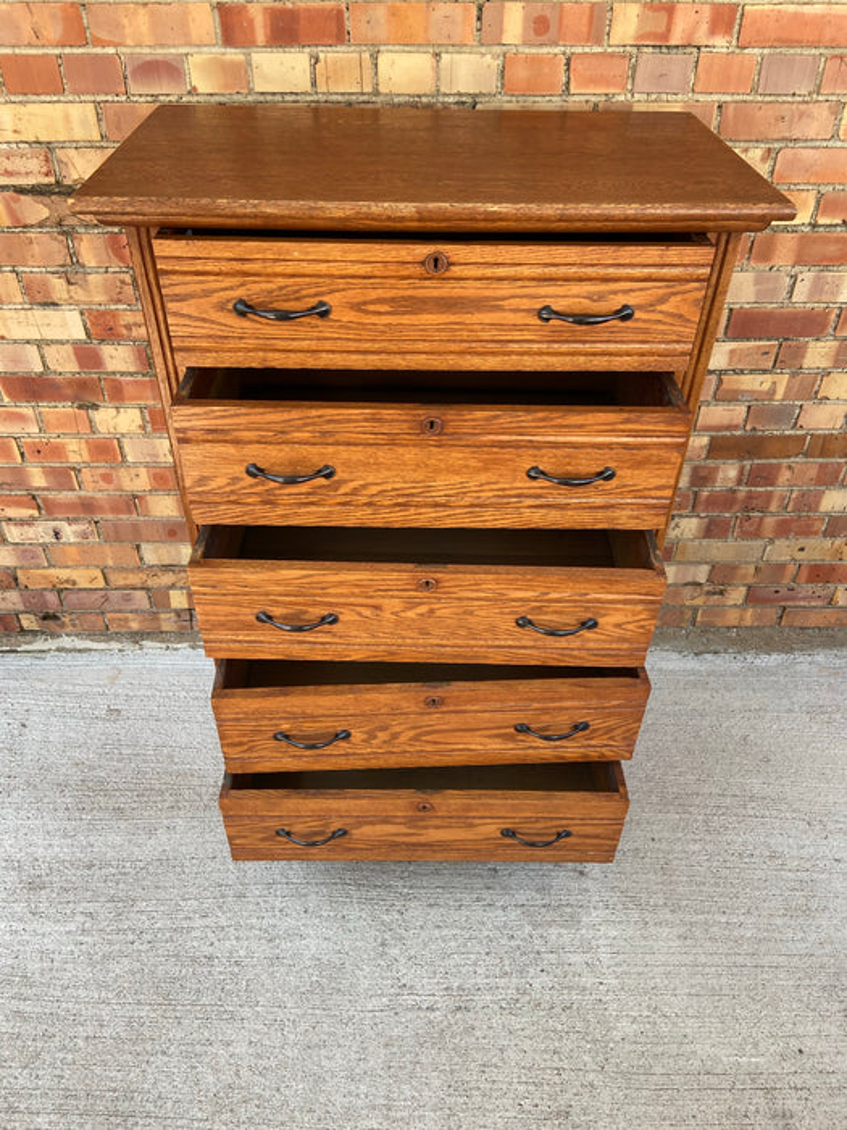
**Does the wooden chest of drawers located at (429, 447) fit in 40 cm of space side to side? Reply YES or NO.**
NO

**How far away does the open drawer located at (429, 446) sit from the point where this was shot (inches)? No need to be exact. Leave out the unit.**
75

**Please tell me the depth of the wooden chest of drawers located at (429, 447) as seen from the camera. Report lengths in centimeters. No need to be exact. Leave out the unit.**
190

